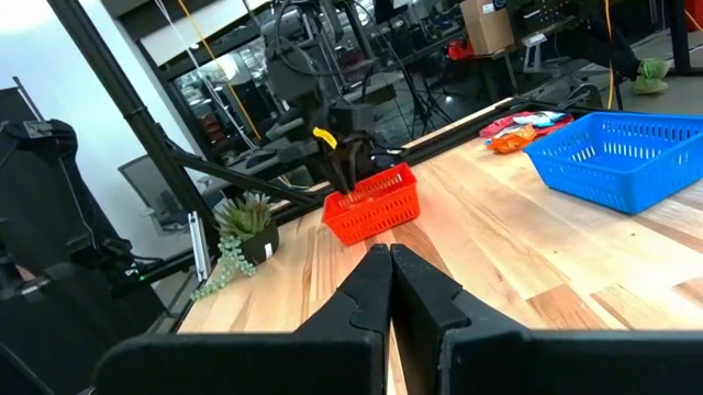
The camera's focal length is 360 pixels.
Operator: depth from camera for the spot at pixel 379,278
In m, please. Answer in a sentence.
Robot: The depth is 0.08 m.
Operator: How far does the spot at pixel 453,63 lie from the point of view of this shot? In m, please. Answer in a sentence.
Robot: I'd say 2.92 m.
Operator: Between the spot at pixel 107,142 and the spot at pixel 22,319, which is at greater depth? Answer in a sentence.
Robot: The spot at pixel 107,142, it's more distant.
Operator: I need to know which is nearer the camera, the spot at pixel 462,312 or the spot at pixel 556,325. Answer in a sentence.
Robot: The spot at pixel 462,312 is nearer the lens.
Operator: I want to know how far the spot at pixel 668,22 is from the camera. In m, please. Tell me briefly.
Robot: Roughly 2.67 m from the viewpoint.
